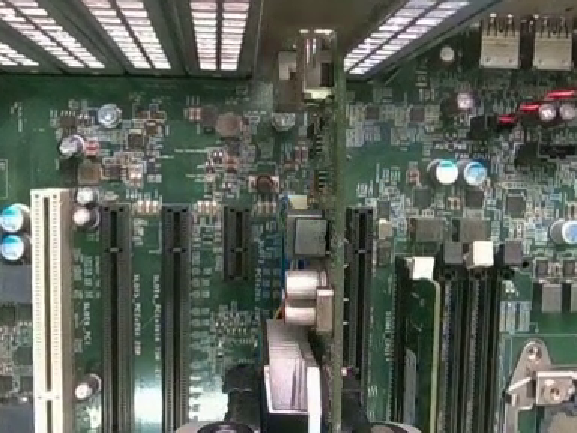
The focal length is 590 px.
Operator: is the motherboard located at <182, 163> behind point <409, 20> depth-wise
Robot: yes
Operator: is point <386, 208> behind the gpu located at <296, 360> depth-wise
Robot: yes
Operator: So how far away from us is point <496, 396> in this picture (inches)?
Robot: Approximately 8.6in.
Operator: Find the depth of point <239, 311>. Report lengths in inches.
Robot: Close to 8.1in.
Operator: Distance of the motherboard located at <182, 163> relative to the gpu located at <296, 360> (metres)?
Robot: Looks like 0.094m.
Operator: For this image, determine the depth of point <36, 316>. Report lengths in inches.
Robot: Roughly 7.2in.
